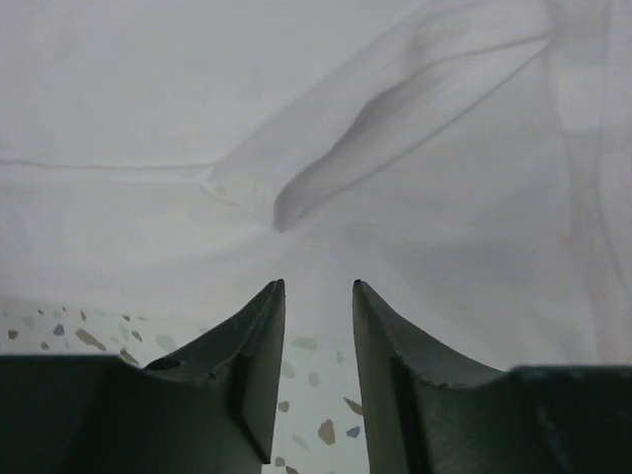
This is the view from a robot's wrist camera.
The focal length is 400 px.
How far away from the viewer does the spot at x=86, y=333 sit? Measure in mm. Approx. 317 mm.
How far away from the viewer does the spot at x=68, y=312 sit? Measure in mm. Approx. 316 mm.
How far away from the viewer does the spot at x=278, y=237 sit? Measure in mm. Approx. 233 mm.
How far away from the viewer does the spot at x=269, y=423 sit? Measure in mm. Approx. 106 mm.
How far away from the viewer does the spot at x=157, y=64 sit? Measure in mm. Approx. 227 mm.
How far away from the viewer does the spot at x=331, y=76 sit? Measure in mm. Approx. 197 mm.
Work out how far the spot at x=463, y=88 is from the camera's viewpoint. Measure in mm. Approx. 179 mm.
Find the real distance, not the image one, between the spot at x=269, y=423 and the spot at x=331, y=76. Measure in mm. Approx. 159 mm.
